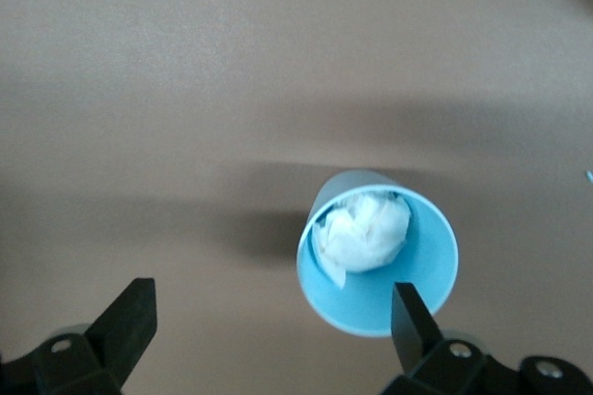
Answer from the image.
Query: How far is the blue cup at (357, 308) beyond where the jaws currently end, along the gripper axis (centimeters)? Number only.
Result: 4.8
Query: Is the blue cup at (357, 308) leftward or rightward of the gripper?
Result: right
